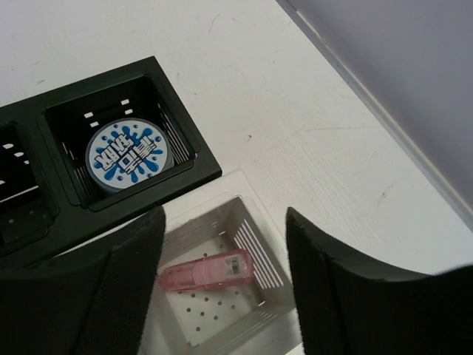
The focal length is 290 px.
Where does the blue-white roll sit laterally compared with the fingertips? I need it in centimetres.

left 7.7

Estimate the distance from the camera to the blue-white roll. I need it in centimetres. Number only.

22.3

